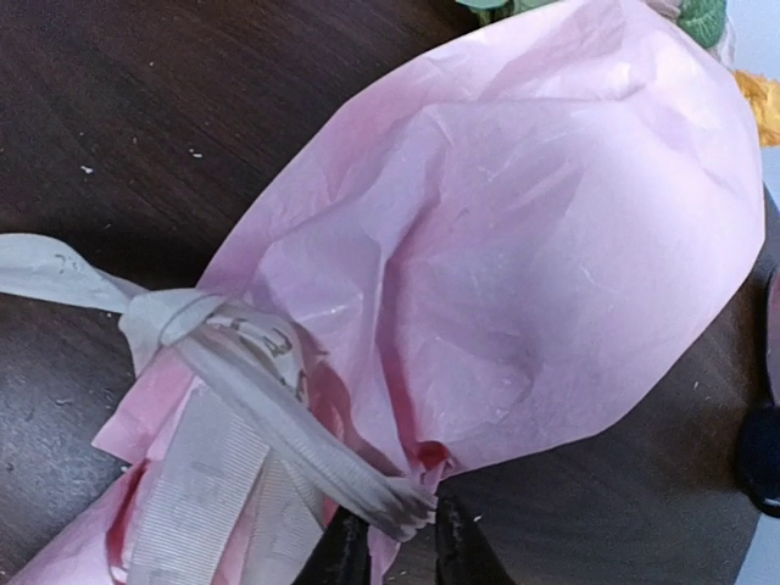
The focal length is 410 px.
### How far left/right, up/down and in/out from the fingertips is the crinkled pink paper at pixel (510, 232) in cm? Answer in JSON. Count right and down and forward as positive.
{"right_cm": 2.4, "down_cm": -6.3, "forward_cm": 2.5}

